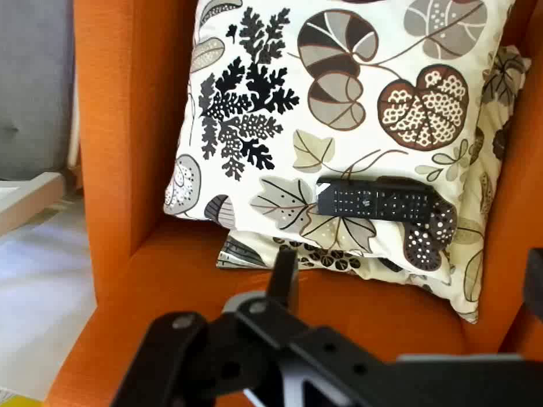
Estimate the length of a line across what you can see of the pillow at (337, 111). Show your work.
Real size ~ 43.0 cm
Endpoints: (189, 80), (482, 142)
Size in pixels = sqrt((482 - 189)**2 + (142 - 80)**2) = 299 px
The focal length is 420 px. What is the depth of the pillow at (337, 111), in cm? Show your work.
Distance from the camera = focal length * real size / size in pixels = 420 * 43.0 / 299 = 60.4 cm
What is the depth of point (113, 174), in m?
0.636
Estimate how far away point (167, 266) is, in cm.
68.4
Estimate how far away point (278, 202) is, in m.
0.598
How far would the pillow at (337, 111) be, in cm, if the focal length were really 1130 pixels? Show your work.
Distance from the camera = focal length * real size / size in pixels = 1130 * 43.0 / 299 = 162.5 cm
